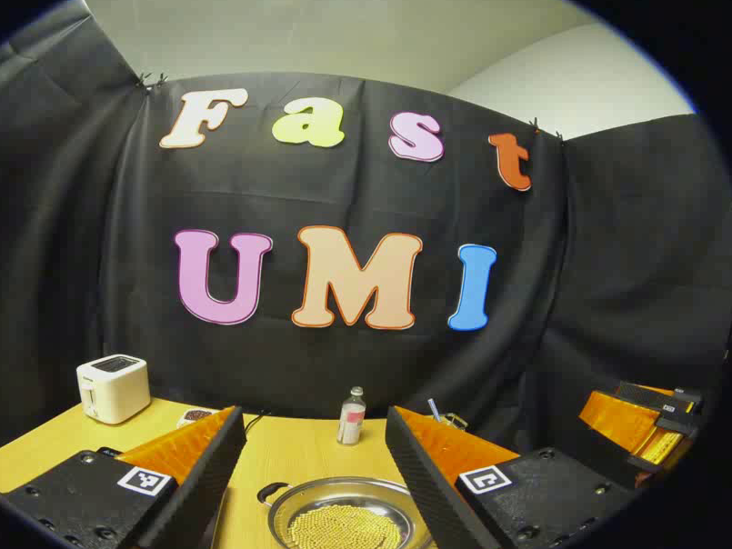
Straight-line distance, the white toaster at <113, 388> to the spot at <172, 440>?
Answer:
About 64.7cm.
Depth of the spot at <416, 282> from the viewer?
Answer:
About 82.1cm.
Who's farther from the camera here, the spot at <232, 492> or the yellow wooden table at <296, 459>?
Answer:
The yellow wooden table at <296, 459>.
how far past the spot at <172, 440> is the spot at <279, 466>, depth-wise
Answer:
About 39.7cm.
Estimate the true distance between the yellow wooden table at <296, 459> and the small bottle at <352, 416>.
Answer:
About 17.9cm.
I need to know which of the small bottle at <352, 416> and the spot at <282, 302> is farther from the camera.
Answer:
The spot at <282, 302>.
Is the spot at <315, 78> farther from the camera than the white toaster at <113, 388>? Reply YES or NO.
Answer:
YES.
